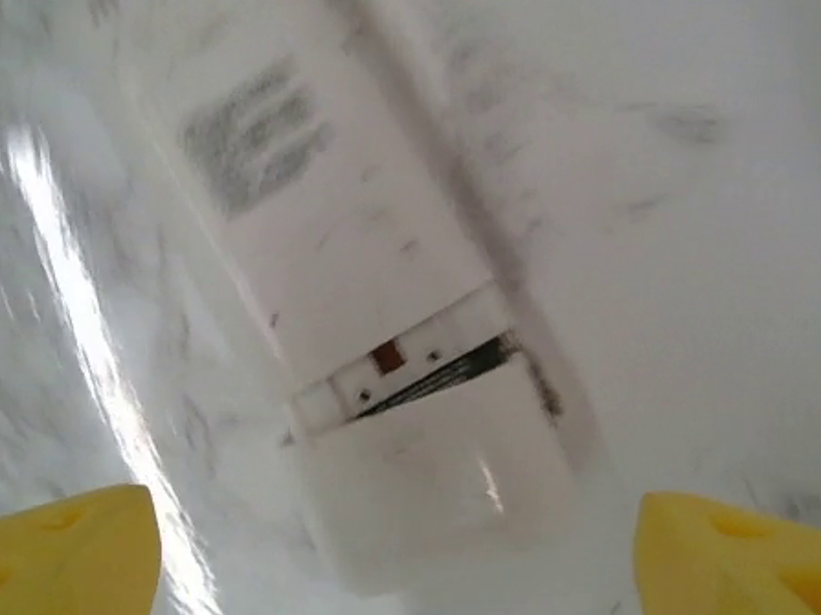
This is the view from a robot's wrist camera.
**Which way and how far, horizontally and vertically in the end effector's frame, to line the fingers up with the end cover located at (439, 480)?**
8 millimeters right; 26 millimeters down

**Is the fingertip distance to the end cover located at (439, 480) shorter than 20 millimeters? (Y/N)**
N

